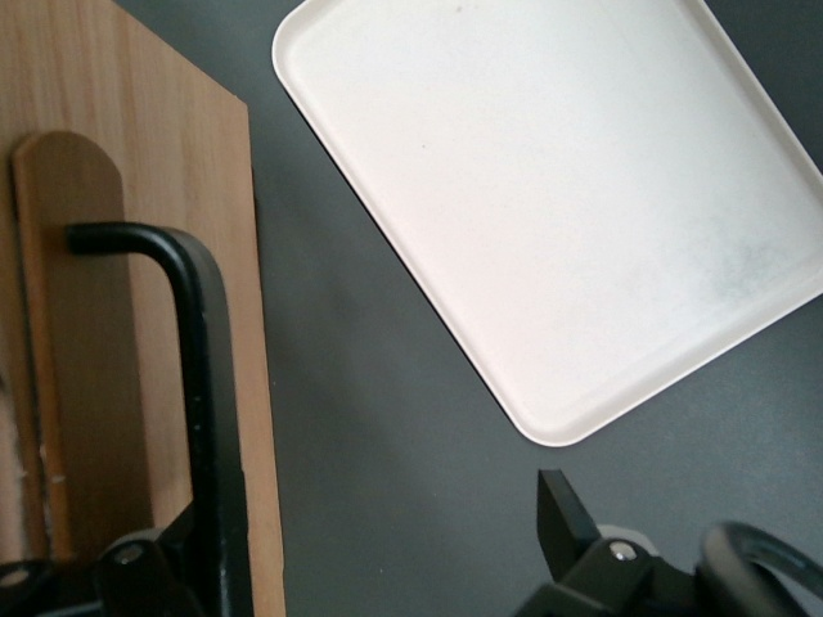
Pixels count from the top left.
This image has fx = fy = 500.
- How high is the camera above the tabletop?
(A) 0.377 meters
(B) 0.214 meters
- (A) 0.377 meters
